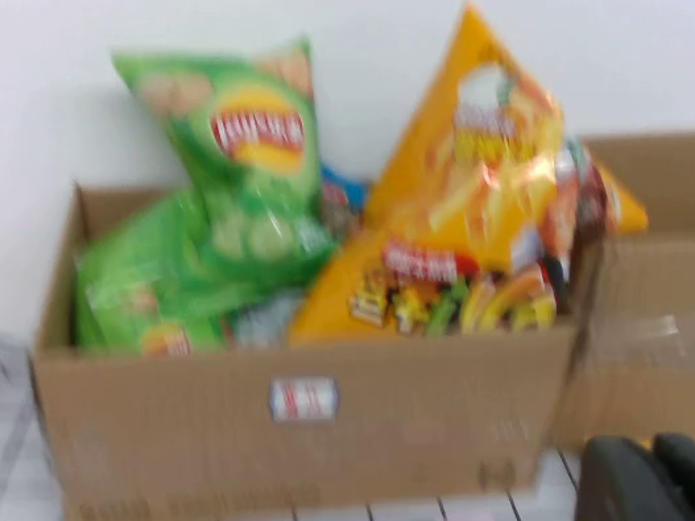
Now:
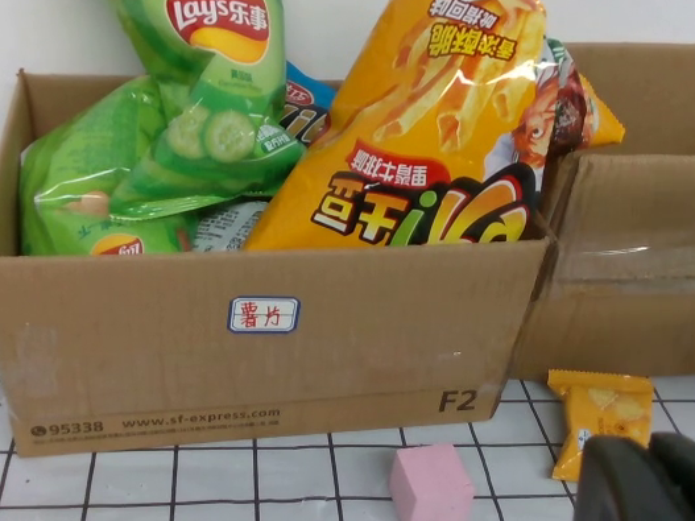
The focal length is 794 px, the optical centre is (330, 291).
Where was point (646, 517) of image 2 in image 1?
on the gripper
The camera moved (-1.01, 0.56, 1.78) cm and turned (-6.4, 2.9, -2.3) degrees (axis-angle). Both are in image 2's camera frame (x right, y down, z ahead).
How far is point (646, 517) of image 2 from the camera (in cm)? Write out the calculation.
Match in image 1: it moves with the camera, so can't triangulate
Depth ≈ 8.7 cm
